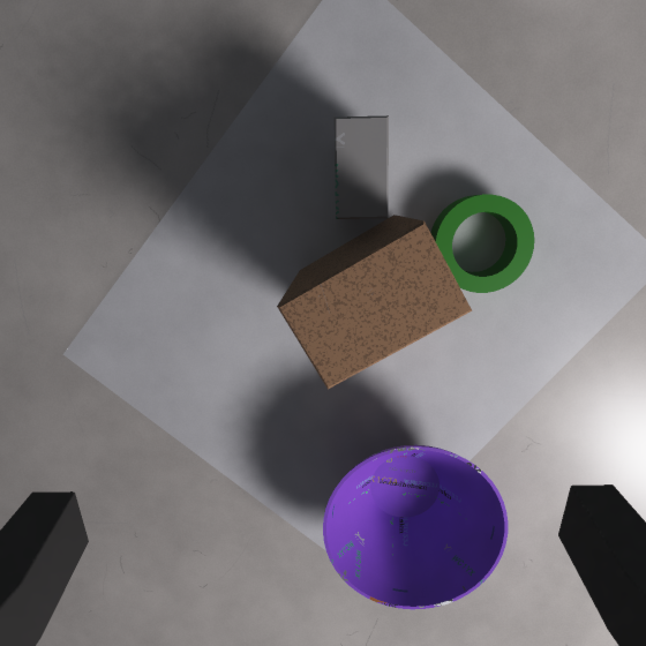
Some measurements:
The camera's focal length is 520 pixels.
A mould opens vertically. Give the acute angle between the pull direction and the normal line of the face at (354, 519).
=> approximately 57 degrees
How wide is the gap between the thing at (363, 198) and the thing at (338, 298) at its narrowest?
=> approximately 4 mm
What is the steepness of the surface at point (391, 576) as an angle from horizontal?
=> approximately 61 degrees
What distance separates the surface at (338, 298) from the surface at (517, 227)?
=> approximately 123 mm
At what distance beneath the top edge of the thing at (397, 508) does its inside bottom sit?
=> approximately 42 mm
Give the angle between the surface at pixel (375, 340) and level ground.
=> approximately 0 degrees
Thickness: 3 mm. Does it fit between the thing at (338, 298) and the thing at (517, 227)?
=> yes
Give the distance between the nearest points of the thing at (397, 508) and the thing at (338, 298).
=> approximately 58 mm
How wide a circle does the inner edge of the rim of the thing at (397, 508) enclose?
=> approximately 90 mm
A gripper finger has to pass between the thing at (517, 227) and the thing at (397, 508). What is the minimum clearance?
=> approximately 80 mm
